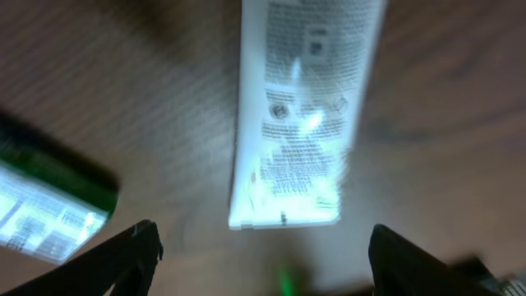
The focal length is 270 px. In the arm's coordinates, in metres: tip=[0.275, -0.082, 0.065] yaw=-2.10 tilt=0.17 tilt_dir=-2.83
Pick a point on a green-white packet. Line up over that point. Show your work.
Green-white packet: at (41, 201)
Spot straight below the gripper: (245, 141)
Offset right in the picture ≈ -0.107 m
Offset up in the picture ≈ -0.016 m
Picture right, in the arm's axes = (cos(yaw), sin(yaw)) = (cos(-2.10), sin(-2.10)) = (-0.505, -0.863)
Picture up, in the arm's axes = (-sin(yaw), cos(yaw)) = (0.863, -0.505)
Move = offset right × picture right + offset up × picture up = -0.107 × (-0.505, -0.863) + (-0.016) × (0.863, -0.505) = (0.040, 0.100) m
Goal = tip + move = (0.275, -0.082) + (0.040, 0.100) = (0.315, 0.018) m
Length of the move = √(0.040² + 0.100²) = 0.108 m
Already lined up (within 0.02 m)? 0.108 ≥ 0.02, so no
